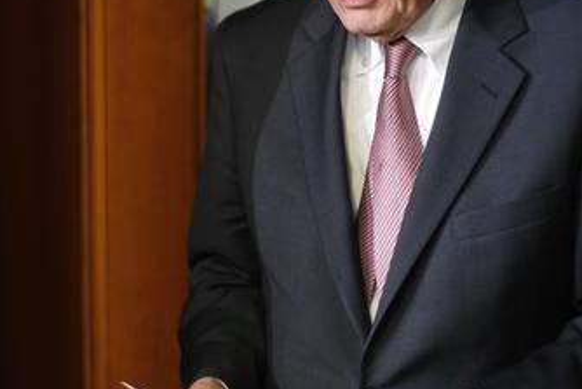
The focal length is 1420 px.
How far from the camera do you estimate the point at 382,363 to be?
5.22 ft

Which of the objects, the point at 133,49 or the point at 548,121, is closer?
the point at 548,121

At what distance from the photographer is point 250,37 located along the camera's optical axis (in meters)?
1.78

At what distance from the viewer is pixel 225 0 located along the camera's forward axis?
268cm

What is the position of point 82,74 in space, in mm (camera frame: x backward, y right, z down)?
(-2312, -340, -196)

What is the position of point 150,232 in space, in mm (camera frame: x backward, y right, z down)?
(-2332, -230, 63)

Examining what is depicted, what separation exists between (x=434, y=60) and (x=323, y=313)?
1.05 feet

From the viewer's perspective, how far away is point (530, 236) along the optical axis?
1.56 meters

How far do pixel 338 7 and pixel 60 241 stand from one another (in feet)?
2.90

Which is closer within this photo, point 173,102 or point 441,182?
point 441,182

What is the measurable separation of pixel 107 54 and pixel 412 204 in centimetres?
87

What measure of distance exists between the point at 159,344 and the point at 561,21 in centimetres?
101

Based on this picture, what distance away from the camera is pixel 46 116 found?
2288 millimetres

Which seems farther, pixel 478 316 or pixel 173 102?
pixel 173 102

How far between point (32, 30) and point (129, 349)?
549 mm

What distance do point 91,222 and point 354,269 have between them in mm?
856

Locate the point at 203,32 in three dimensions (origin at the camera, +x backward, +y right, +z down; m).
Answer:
(-2.31, -0.14, -0.26)

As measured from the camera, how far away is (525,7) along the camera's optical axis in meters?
1.65

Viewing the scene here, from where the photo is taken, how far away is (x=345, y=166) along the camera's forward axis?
5.34ft

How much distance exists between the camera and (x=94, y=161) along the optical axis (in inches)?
91.5

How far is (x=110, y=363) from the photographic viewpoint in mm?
2373
